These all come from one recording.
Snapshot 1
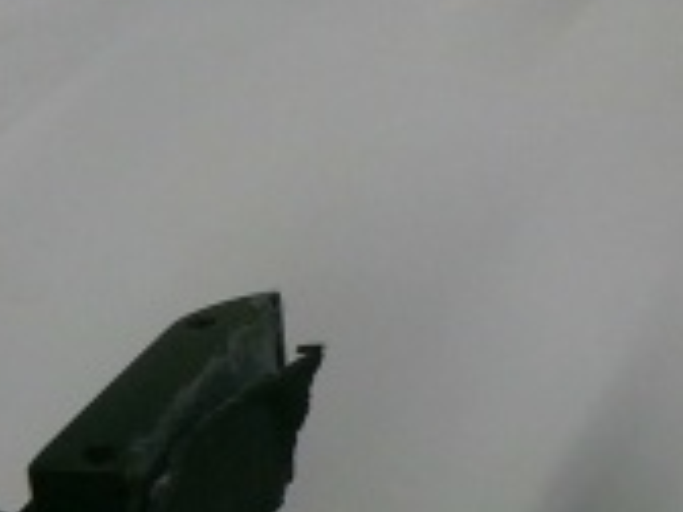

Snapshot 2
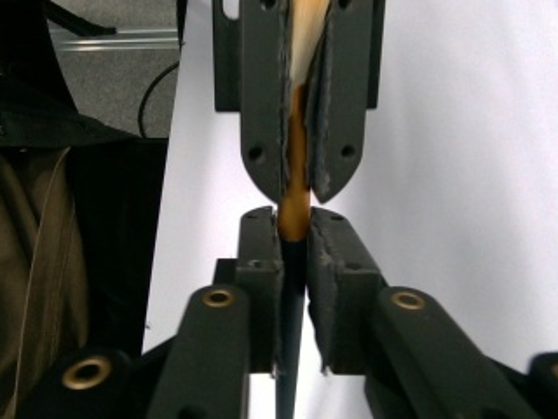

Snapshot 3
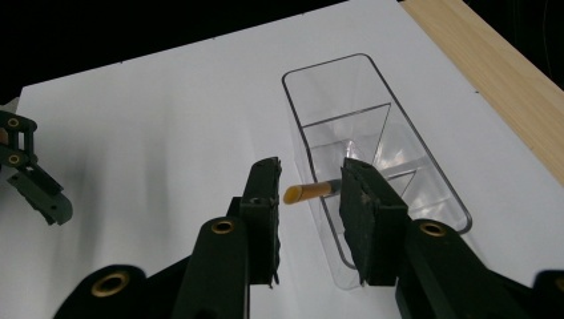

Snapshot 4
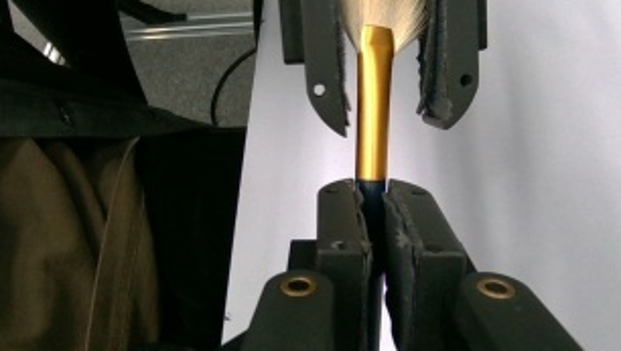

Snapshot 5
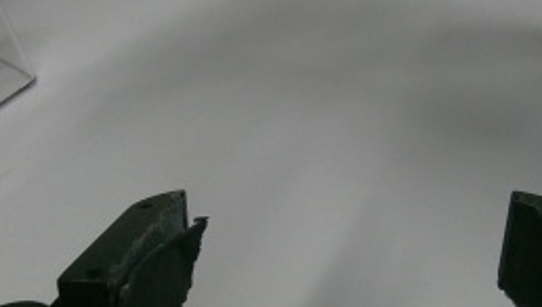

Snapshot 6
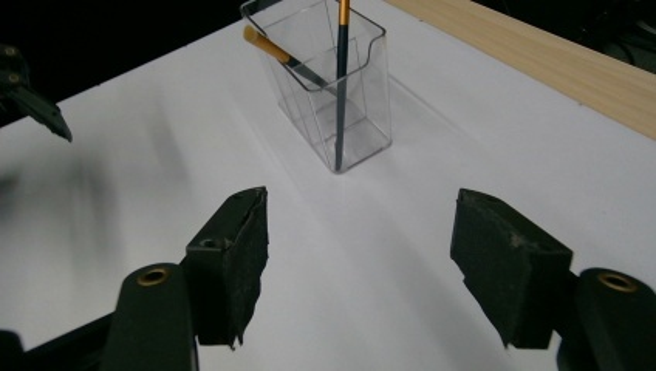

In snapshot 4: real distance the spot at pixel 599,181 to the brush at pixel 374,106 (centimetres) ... 18.7
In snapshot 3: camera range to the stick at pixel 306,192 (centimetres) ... 13.3
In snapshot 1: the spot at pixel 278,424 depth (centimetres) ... 9.6
